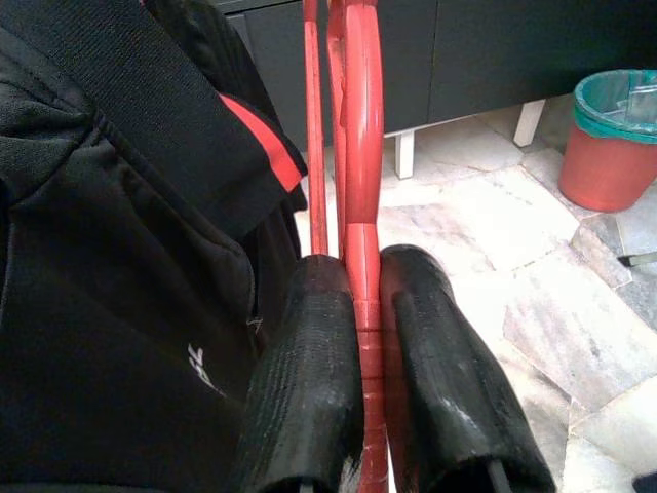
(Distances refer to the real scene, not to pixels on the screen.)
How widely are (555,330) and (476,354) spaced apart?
2.986 ft

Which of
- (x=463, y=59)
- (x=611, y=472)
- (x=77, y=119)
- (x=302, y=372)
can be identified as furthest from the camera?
(x=463, y=59)

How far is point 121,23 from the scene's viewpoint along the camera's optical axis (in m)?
0.147

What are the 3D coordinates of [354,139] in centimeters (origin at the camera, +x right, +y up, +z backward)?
(0.5, 2.3, -9.0)

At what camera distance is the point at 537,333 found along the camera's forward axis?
842 millimetres

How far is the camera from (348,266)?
9.1cm

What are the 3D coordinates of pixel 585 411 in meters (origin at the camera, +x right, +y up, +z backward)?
(0.454, -0.297, -0.738)

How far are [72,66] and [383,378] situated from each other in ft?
0.468

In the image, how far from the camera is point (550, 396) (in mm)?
760

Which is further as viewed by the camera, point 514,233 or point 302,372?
point 514,233

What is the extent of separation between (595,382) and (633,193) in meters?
0.493

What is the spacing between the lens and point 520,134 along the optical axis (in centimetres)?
122.5

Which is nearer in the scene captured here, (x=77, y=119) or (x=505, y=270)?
(x=77, y=119)

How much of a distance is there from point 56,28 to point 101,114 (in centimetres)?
2.8

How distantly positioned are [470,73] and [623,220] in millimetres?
532

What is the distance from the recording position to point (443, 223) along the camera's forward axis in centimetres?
106.4

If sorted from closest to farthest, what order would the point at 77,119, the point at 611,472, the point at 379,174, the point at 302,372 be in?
the point at 302,372
the point at 379,174
the point at 77,119
the point at 611,472

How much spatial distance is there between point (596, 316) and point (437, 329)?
0.964m

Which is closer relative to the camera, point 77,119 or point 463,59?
point 77,119

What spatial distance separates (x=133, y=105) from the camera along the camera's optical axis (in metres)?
0.156

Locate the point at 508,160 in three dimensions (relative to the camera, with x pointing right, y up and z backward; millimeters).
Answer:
(514, 249, -1204)

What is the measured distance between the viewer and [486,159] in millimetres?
1217

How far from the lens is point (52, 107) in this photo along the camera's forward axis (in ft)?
0.433
